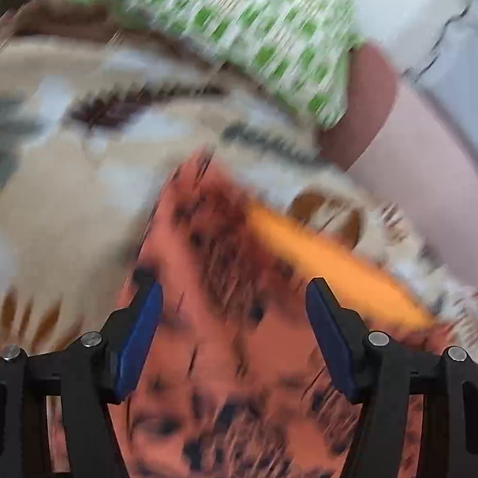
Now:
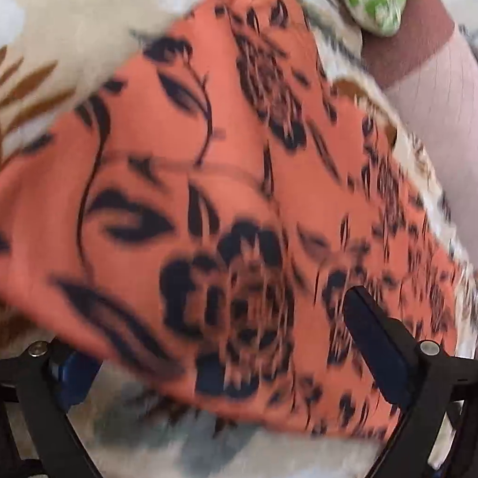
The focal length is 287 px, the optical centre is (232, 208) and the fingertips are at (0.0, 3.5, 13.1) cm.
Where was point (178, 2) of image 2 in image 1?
[135, 197]
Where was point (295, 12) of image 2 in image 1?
[236, 185]
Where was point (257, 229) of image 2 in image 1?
[240, 405]
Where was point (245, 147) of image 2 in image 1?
[218, 348]
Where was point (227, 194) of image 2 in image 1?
[214, 389]
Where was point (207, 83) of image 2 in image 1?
[181, 305]
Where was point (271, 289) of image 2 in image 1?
[262, 432]
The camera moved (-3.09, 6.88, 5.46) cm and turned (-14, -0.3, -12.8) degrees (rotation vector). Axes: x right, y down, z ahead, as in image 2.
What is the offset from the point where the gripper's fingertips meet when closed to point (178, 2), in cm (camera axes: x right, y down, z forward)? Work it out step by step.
Same point in image 1: (135, 197)
Lens distortion: too large to triangulate
Depth ≈ 16.8 cm
Right of the camera ≈ -4.0 cm
Down from the camera ≈ -15.2 cm
From the fingertips = (right, down, depth) - fingertips = (-4.0, -15.2, 16.8) - (0.0, 3.5, 13.1) = (-4.0, -18.7, 3.7) cm
Between the fingers? no
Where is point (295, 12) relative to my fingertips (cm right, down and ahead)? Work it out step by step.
Same point in image 1: (236, 185)
Lens distortion: too large to triangulate
Depth ≈ 19.1 cm
Right of the camera ≈ 5.2 cm
Down from the camera ≈ -16.0 cm
From the fingertips = (right, down, depth) - fingertips = (5.2, -16.0, 19.1) - (0.0, 3.5, 13.1) = (5.2, -19.5, 6.0) cm
Between the fingers? no
